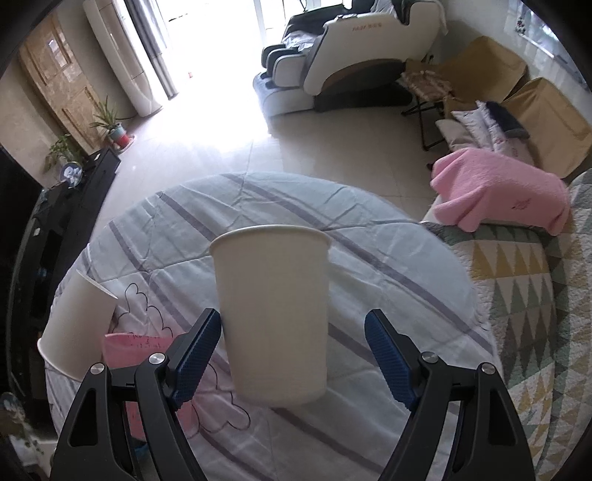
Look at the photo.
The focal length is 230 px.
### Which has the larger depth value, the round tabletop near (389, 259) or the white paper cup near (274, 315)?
The round tabletop is more distant.

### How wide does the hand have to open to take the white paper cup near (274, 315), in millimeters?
Somewhere near 56 mm.

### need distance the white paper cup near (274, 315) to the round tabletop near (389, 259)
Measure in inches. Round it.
About 4 in.

